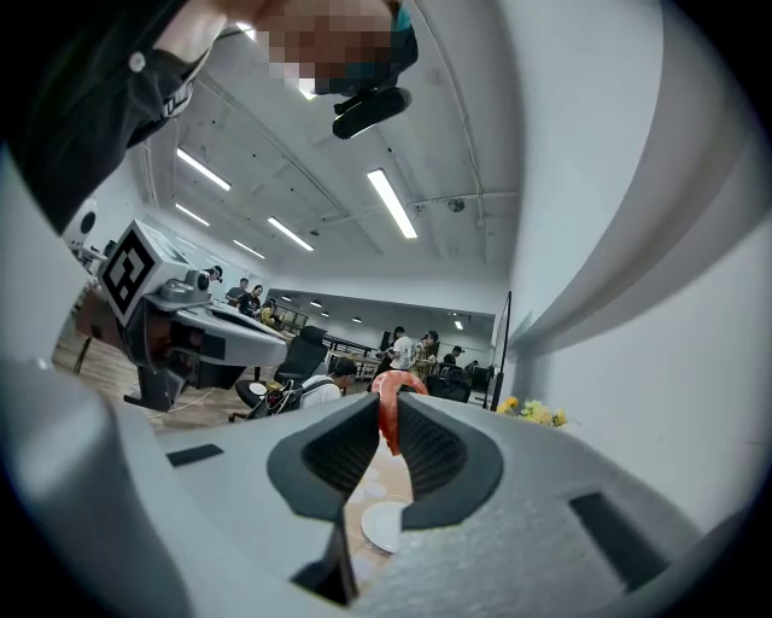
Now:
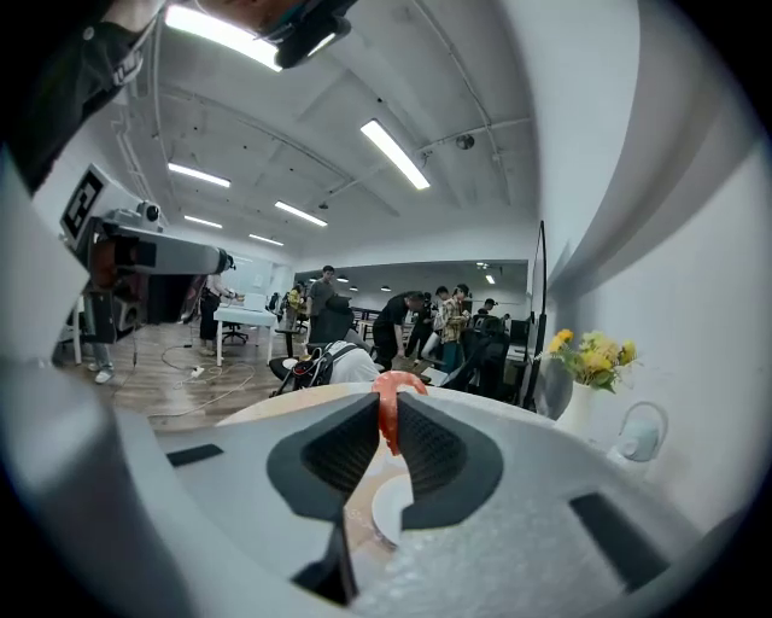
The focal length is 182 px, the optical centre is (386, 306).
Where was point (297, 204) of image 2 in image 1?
[288, 224]
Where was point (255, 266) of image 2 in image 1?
[230, 271]
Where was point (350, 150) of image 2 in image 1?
[352, 187]
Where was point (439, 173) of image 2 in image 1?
[428, 226]
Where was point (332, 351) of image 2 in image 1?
[304, 385]
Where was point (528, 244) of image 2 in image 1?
[498, 301]
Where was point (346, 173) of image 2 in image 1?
[343, 207]
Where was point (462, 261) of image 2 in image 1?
[435, 308]
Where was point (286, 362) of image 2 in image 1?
[253, 386]
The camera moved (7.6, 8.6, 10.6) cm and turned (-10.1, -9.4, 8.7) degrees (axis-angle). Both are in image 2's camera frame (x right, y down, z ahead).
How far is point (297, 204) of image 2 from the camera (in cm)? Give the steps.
Same point in image 1: (288, 224)
Lens distortion: too large to triangulate
Depth ≈ 437.7 cm
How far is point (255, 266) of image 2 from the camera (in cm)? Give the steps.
Same point in image 1: (230, 271)
Lens distortion: too large to triangulate
Depth ≈ 560.6 cm
